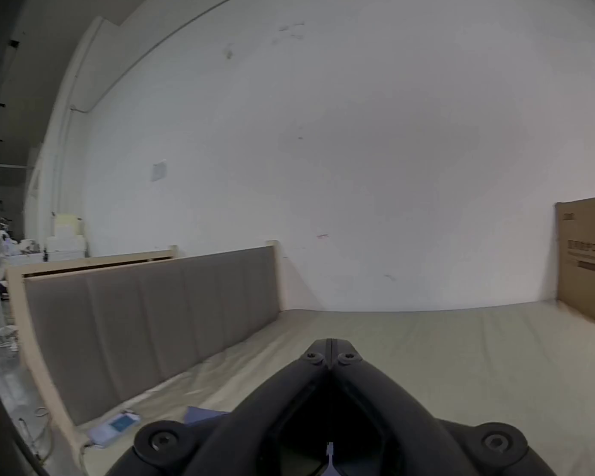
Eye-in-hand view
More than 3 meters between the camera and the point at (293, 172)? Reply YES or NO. NO.
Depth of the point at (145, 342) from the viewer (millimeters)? 556 millimeters.
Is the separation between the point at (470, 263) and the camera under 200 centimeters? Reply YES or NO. YES.
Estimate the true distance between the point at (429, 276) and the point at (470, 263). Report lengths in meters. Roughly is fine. 0.21 meters.
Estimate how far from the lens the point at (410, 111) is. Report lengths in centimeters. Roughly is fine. 102 centimeters.
